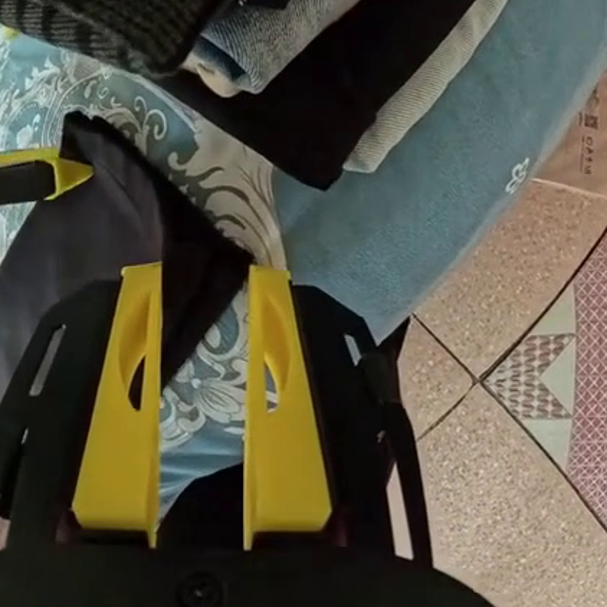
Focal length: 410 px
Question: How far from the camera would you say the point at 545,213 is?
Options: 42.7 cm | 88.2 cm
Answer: 88.2 cm

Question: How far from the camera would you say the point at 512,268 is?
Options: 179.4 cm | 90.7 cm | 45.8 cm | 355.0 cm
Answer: 90.7 cm

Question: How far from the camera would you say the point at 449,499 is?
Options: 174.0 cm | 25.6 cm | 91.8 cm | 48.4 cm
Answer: 91.8 cm

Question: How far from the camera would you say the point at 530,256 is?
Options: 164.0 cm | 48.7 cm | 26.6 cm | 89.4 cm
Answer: 89.4 cm

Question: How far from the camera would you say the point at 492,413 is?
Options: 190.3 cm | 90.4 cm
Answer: 90.4 cm

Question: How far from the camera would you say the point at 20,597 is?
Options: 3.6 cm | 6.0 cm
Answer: 3.6 cm

